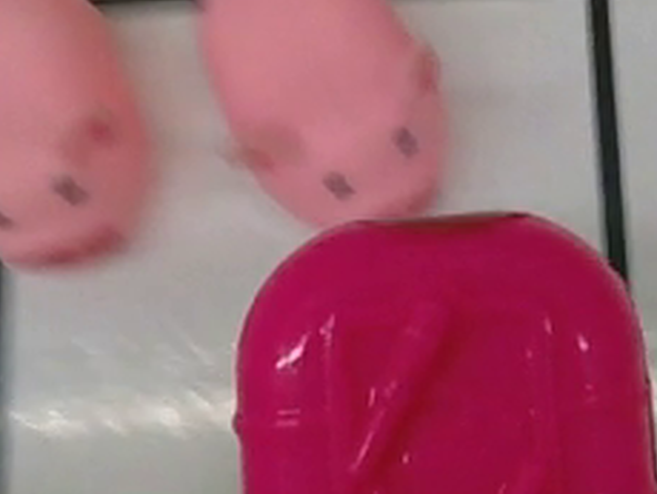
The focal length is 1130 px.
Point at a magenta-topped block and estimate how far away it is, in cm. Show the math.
Location: (438, 492)
Endpoints: (243, 481), (656, 451)
Span in the image = sqrt((656 - 243)^2 + (481 - 451)^2) = 414 px
True span ≈ 2.4 cm
Distance from the camera = focal length * true span / span in the image = 1130 * 2.4 / 414 = 6.6 cm
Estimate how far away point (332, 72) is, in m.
0.160
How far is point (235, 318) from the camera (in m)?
0.180
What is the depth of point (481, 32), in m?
0.186
